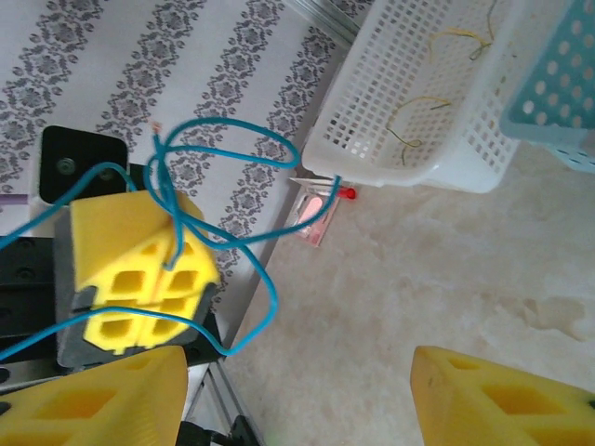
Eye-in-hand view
(1) Relative to the camera, is pixel <411, 137> farther off than pixel <578, 85>? Reply YES or NO.
Solution: YES
(2) Report the depth value at pixel <133, 19>. (Unit: cm) Number only.
Solution: 63
(3) How far from the camera would you say pixel <185, 276> is, in cm? Number only.
Solution: 14
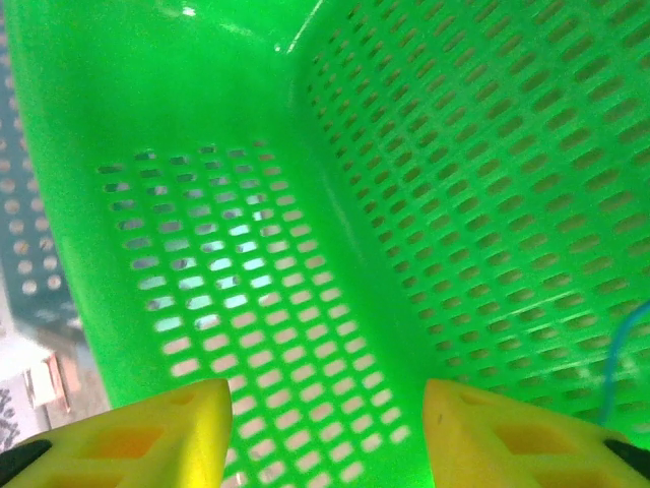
(4) Relative to the camera, is pixel <6, 349> farther off than pixel <245, 51>? Reply YES or NO.
Solution: YES
(5) Report the depth value at pixel <524, 198>. (Unit: cm) Number only.
Solution: 13
(6) How far from the camera would you say pixel <58, 61> is, in cm? Number only.
Solution: 13
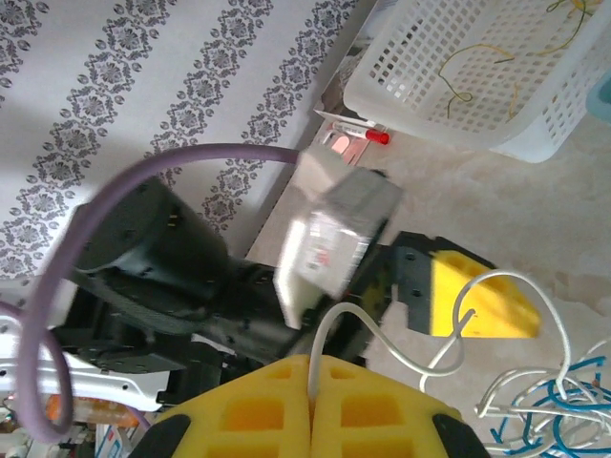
(7) Relative to the camera, is pixel <205, 218> farther off than pixel <94, 343>? Reply YES or NO.
Solution: YES
(8) Report the depth value at pixel <189, 230>. (Unit: cm) Number only.
Solution: 18
(9) How far from the camera would you say pixel <195, 121> is, in cm? Number only.
Solution: 67
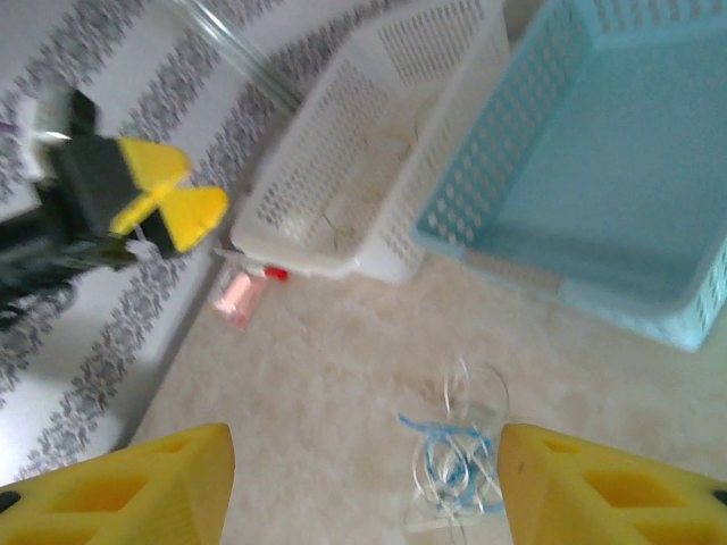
(10) Relative to the camera, is pixel <658, 343> farther off than pixel <68, 395>? Reply YES or NO.
Solution: NO
(11) Report the depth value at pixel <14, 349>. (Unit: cm) Number only.
Solution: 64
(12) How far from the camera would you say pixel <298, 248> is, in cm? Number only.
Solution: 59
